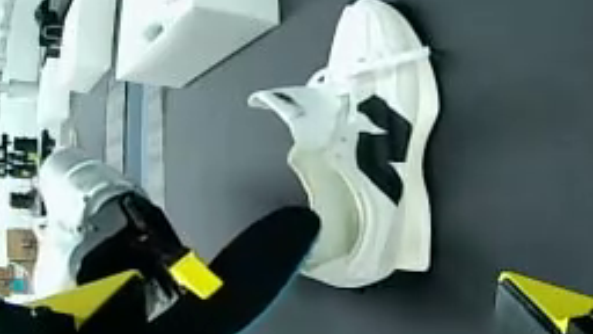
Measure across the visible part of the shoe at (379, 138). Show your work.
True span ≈ 14.2 cm
Edges: (291, 166), (435, 121)
Apparent span = √((435 − 291)² + (166 − 121)²) = 151 px
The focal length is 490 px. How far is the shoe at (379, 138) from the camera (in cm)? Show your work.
Depth = focal length × true span / apparent span = 490 × 14.2 / 151 = 46.1 cm
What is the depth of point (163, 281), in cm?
41.5
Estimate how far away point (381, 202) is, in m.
0.422
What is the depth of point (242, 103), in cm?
77.5
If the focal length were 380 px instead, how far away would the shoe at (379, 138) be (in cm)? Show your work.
Depth = focal length × true span / apparent span = 380 × 14.2 / 151 = 35.7 cm
